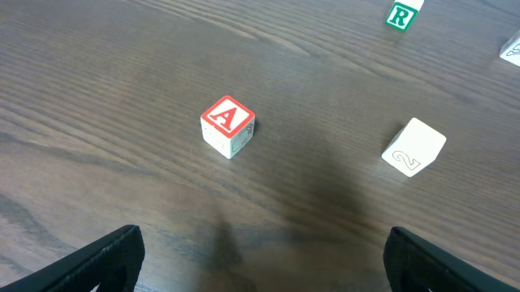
Could a parallel gripper set to 2 centimeters close around the block @ column 416, row 145? No.
